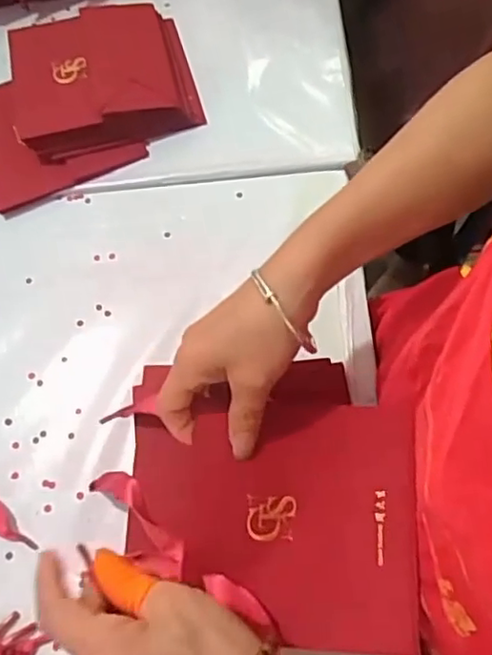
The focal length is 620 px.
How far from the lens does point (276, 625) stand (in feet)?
1.190

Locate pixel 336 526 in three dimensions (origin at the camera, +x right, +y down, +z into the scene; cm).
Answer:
(5.5, 12.0, 38.1)

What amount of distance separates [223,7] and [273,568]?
1.732 feet

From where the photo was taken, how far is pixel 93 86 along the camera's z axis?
54.6cm

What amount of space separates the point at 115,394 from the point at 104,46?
0.323 meters

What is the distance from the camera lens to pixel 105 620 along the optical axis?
0.298 m

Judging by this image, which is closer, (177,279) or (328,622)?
(328,622)

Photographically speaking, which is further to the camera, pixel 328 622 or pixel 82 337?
pixel 82 337

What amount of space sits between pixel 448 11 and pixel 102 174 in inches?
16.82

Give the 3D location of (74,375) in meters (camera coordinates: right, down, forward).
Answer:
(-0.134, 0.036, 0.496)

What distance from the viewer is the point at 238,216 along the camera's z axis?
1.770 feet

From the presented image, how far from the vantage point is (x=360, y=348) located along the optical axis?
0.476 m

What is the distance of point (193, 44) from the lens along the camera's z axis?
1.964 feet

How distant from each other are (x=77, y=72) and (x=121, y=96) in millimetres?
64

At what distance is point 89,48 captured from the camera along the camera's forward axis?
0.570 m

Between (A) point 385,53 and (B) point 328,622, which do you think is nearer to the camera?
(B) point 328,622

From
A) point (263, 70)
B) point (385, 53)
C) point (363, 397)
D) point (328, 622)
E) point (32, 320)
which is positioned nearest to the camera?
point (328, 622)

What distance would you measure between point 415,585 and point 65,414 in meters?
0.278

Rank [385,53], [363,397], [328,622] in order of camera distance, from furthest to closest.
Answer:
[385,53], [363,397], [328,622]

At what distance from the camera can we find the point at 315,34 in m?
0.613

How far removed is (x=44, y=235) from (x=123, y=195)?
0.076 metres

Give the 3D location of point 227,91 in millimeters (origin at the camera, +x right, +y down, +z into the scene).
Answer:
(-17, -224, 579)

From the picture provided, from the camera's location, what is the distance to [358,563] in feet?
1.229
